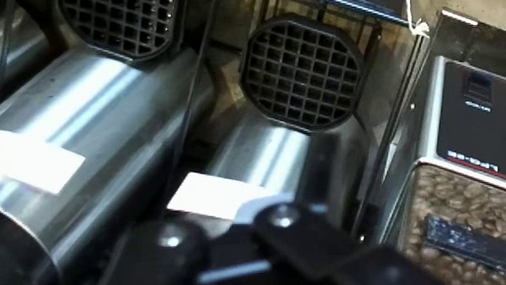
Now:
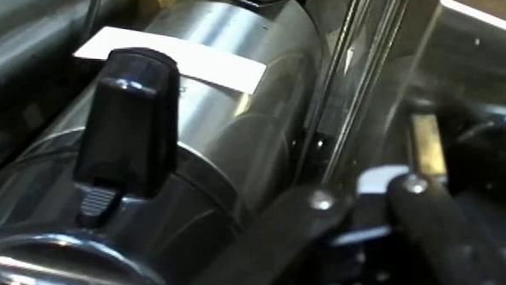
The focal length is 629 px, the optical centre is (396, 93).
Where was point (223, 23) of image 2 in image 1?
[281, 150]
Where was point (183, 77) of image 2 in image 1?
hidden
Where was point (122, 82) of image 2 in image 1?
hidden
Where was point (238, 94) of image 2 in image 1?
hidden
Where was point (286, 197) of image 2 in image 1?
on the gripper
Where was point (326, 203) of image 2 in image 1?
on the gripper
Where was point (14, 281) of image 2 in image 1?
out of view
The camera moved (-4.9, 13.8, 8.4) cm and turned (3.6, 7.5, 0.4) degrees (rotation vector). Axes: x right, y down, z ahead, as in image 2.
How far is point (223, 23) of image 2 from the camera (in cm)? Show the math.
Same point in image 1: (281, 150)
Lens distortion: small
With the camera's turn undone = (281, 150) rotated by (-3.6, -7.5, -0.4) degrees = (193, 194)
Parallax in y = 194 - 23 = 171 px
Pixels from centre = 194 - 93 = 101 px
Depth = (focal length * move down - pixels from centre * move ahead) / parallax = (629 * 13.8 - 101 * 8.4) / 171 = (8680.2 - 848.4) / 171 = 7831.8 / 171 = 45.8 cm
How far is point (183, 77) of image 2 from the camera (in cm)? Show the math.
Same point in image 1: hidden, so can't triangulate
Depth: about 36.6 cm
